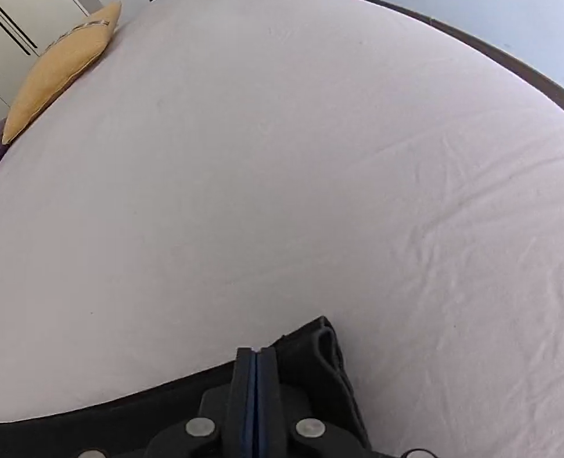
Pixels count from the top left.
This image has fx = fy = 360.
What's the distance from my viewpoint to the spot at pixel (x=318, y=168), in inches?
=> Maybe 6.7 in.
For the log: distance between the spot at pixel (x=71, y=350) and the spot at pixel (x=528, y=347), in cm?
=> About 21.9 cm apart.
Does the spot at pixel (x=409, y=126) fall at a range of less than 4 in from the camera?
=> no
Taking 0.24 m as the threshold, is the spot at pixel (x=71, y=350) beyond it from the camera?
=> no
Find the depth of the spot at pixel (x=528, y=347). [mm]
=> Roughly 89 mm from the viewpoint.
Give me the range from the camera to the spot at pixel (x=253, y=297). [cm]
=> Roughly 14.3 cm from the viewpoint.
